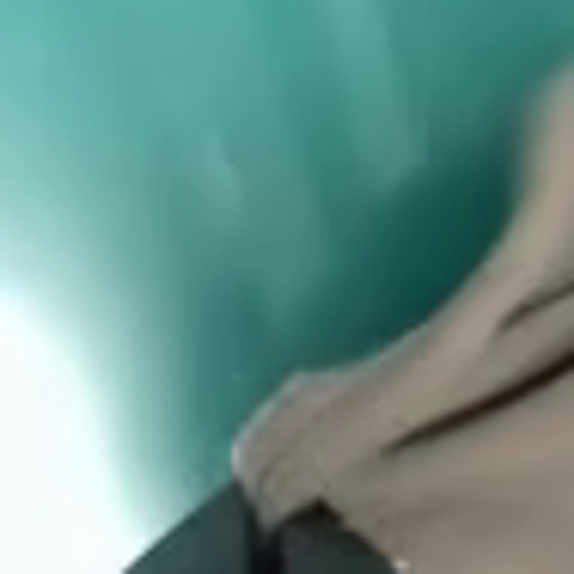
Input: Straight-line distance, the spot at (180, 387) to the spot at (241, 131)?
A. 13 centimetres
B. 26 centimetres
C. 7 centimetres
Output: C
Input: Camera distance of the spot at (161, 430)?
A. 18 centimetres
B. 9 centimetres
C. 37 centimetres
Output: C
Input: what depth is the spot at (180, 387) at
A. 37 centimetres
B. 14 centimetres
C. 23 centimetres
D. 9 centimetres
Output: A
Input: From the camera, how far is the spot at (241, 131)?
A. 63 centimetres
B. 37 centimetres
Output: B
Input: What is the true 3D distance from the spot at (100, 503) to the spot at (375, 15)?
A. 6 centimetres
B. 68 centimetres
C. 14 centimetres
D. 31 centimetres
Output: C
